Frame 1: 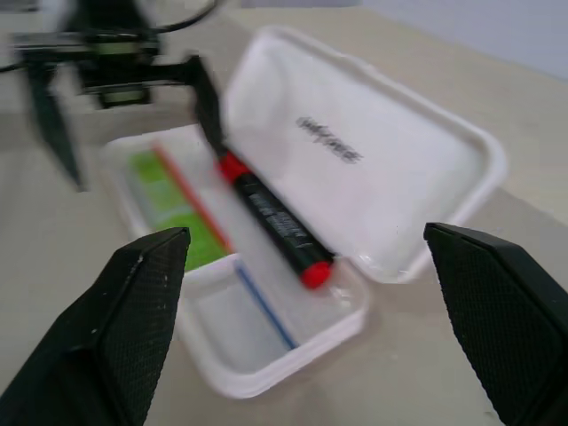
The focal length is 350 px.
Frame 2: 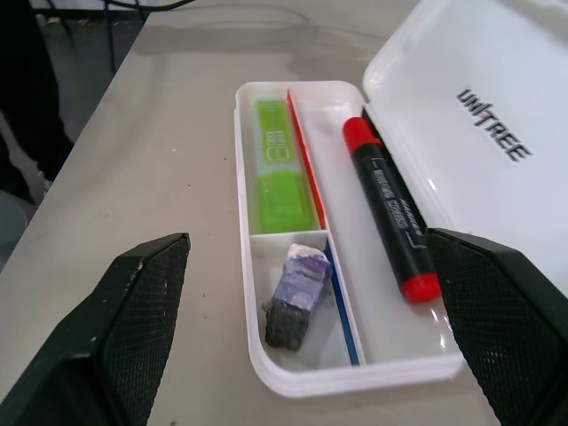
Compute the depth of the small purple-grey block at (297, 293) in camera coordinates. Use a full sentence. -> The depth of the small purple-grey block at (297, 293) is 140 mm.
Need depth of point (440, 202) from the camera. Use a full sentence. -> Along the camera's viewing axis, point (440, 202) is 170 mm out.
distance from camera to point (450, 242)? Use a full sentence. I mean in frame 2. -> The z-distance from the camera to point (450, 242) is 90 mm.
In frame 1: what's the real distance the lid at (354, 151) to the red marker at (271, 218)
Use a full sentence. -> As the crow flies, the lid at (354, 151) to the red marker at (271, 218) is 63 mm.
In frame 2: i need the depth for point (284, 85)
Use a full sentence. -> Point (284, 85) sits 244 mm from the camera.
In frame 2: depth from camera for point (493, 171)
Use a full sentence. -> The estimated depth of point (493, 171) from the camera is 152 mm.
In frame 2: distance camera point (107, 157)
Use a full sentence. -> Looking through the camera, point (107, 157) is about 222 mm away.
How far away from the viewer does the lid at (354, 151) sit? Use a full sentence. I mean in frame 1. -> In camera coordinates, the lid at (354, 151) has a depth of 205 mm.
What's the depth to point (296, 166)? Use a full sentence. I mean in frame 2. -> Seen from the camera, point (296, 166) lies at a depth of 193 mm.
